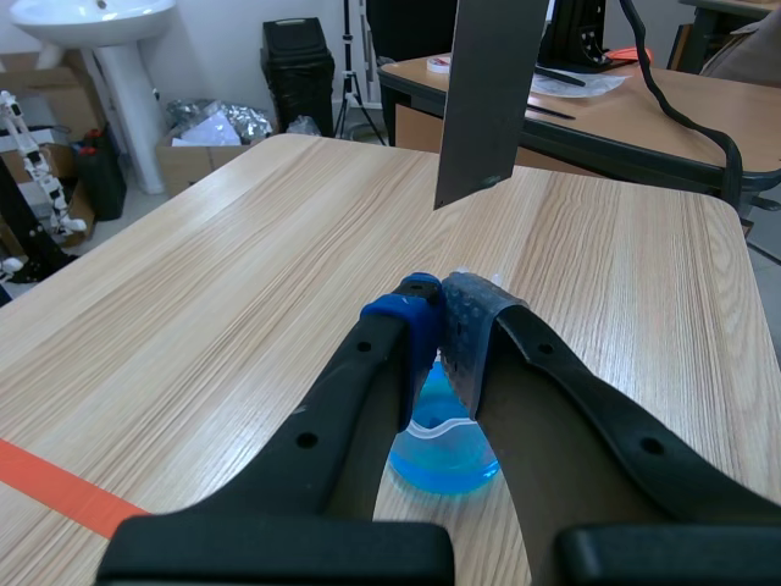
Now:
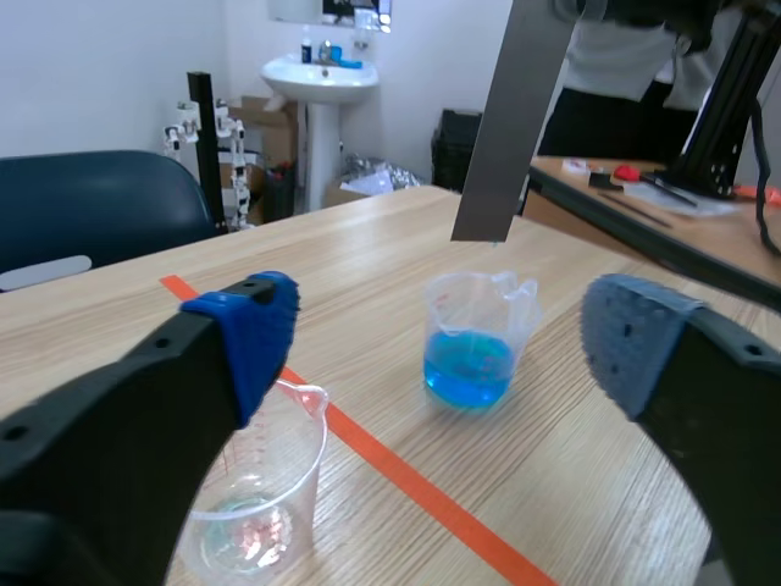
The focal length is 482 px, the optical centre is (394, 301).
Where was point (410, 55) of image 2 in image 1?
out of view
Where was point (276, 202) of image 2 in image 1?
[99, 180]
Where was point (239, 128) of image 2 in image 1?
[10, 102]
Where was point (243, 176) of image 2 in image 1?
[42, 162]
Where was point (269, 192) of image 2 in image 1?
[85, 172]
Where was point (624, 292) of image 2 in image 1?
on the gripper
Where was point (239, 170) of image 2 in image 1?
[33, 156]
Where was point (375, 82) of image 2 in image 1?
[169, 5]
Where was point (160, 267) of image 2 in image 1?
out of view
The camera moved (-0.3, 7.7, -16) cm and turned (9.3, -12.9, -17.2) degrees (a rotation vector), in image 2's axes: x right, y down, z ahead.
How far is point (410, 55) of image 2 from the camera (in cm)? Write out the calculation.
Same point in image 1: out of view, so can't triangulate
Depth ≈ 249.5 cm
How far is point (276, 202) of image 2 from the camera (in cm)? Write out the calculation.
Same point in image 1: (99, 180)
Lens distortion: small
Without the rotation = (99, 180) rotated by (-9.3, 12.9, 17.2) degrees = (269, 211)
Disparity in y = 211 - 202 = 9 px, too small to triangulate
Depth ≈ 245.5 cm
